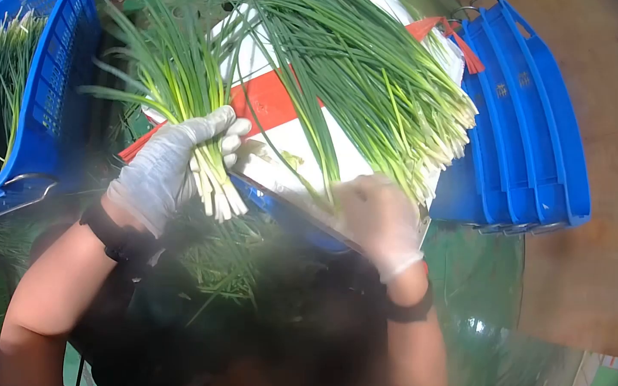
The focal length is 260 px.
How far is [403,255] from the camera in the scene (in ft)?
0.771

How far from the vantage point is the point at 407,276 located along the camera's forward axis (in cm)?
23.1

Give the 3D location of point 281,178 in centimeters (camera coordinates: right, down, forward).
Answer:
(-3.5, -2.0, 34.6)

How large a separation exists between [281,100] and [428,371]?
41.6cm

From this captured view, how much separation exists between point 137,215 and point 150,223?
14mm

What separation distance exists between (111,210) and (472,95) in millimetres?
795

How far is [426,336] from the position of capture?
22.5 cm

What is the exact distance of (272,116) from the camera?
0.377m

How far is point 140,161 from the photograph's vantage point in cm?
18.6

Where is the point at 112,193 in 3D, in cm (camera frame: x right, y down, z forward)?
(-16.0, -0.4, 17.2)

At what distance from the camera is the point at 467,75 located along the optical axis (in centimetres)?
59.5

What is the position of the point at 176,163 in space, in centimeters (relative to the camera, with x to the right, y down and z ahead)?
(-10.9, -2.6, 19.8)

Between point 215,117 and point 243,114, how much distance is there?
15.4 cm

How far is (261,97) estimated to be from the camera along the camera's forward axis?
14.78 inches

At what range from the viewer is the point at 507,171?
1.615 feet

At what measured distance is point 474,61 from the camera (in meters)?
0.523

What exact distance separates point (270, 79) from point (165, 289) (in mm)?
355
